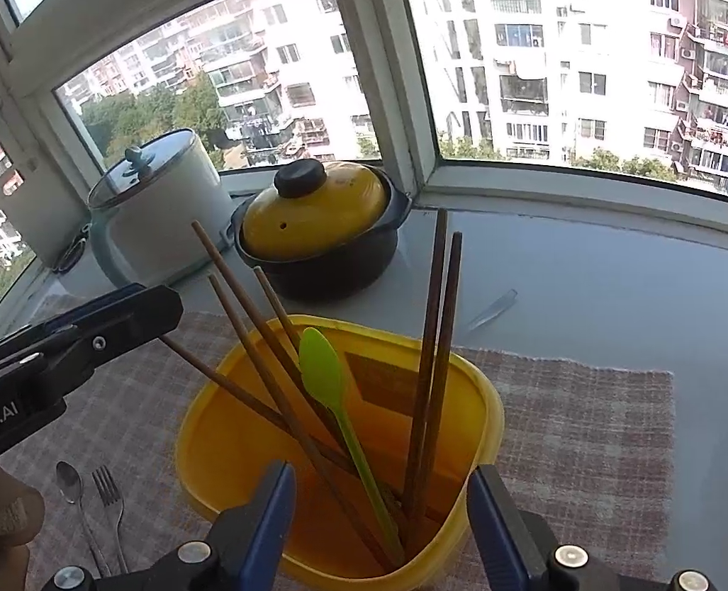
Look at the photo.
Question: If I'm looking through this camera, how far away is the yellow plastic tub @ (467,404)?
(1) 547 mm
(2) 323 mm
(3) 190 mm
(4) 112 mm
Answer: (3)

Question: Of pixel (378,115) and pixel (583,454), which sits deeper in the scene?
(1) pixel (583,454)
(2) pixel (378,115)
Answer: (2)

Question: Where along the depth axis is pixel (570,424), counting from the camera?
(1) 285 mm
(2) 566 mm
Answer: (1)

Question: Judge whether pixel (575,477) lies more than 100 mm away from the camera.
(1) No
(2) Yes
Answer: (2)

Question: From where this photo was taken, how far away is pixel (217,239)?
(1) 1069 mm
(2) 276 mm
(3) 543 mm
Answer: (3)

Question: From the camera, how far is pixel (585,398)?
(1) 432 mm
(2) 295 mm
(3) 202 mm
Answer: (2)

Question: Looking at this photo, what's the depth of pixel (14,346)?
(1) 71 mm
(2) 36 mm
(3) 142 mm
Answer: (3)

